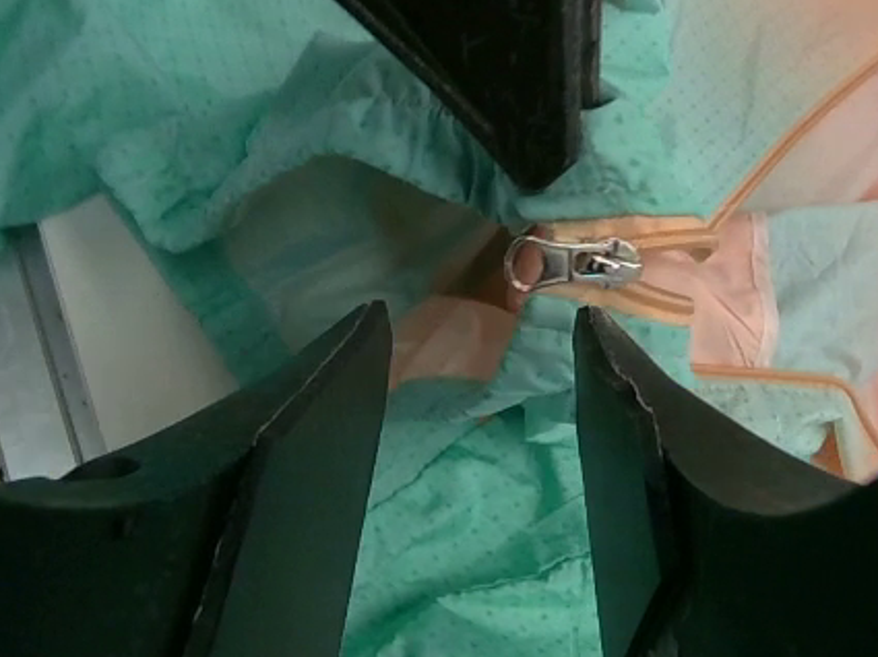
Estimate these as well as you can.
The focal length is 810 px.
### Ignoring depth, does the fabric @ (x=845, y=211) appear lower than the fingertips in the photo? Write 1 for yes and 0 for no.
0.

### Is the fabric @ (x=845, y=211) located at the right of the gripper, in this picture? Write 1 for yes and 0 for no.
1

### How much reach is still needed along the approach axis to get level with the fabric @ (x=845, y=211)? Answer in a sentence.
The fingertips would draw level with the fabric @ (x=845, y=211) after a forward move of 17.5 centimetres.

